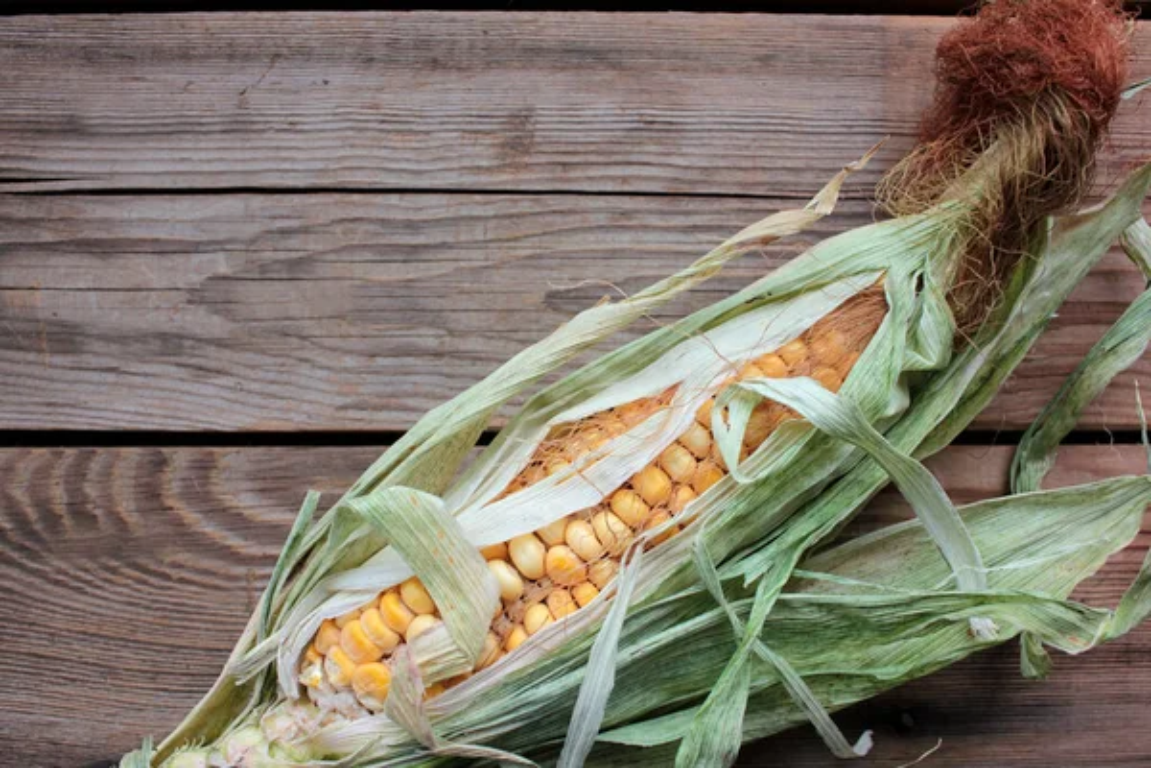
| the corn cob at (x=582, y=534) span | 16.5 centimeters |
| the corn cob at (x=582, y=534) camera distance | 32.8 centimeters |
